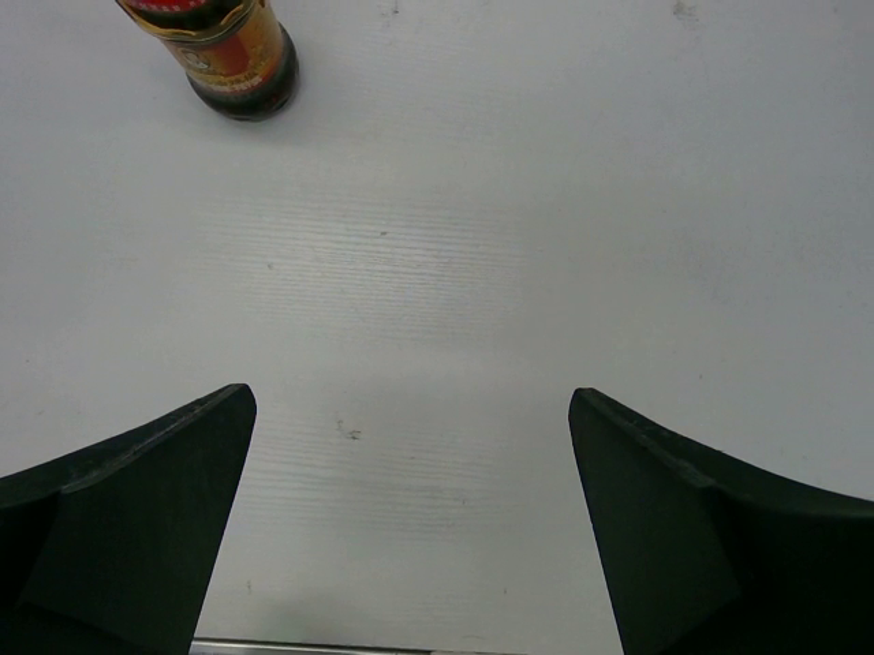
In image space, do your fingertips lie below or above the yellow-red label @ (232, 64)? Below.
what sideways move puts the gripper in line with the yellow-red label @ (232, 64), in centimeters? Left by 9.5 cm.
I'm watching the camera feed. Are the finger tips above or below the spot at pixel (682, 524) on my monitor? Above.
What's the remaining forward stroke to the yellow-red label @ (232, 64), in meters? ~0.192 m.
